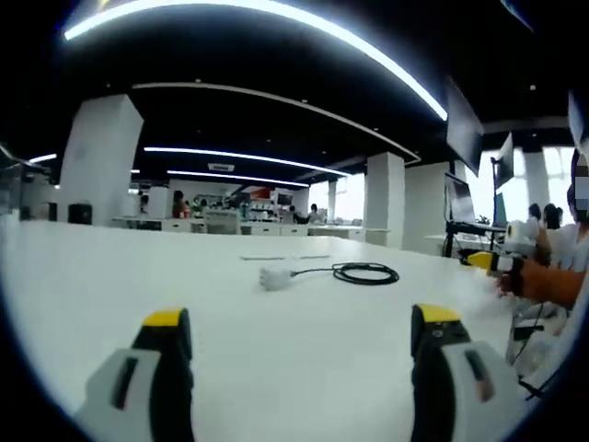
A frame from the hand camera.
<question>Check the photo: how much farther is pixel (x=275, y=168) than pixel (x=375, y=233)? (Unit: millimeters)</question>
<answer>1771</answer>
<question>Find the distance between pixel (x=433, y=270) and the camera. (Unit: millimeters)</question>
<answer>455</answer>
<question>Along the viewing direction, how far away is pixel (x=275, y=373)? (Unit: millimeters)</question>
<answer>121</answer>
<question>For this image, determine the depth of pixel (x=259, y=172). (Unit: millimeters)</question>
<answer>6030</answer>
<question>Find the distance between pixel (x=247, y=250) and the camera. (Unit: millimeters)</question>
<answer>659</answer>
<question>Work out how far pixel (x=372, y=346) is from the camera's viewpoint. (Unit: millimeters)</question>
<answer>158</answer>
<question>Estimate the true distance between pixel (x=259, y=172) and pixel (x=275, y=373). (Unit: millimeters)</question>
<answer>6261</answer>
